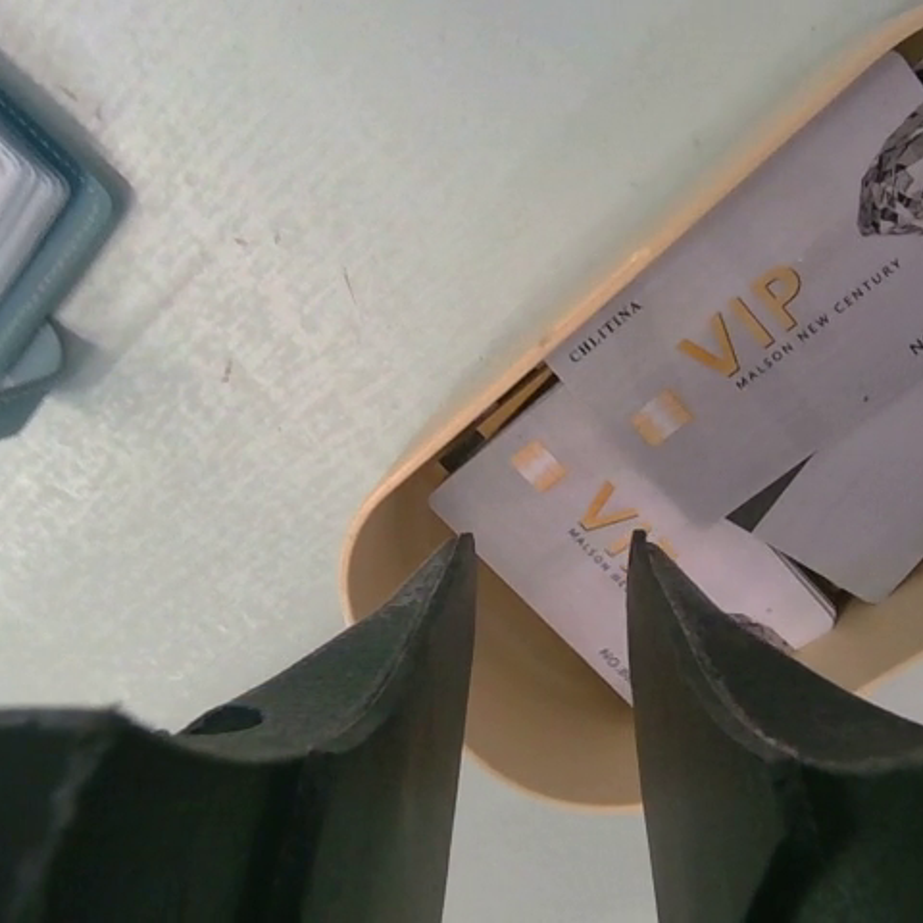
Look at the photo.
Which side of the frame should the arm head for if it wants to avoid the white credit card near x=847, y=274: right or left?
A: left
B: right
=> A: left
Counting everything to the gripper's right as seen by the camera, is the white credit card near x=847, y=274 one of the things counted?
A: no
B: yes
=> B: yes
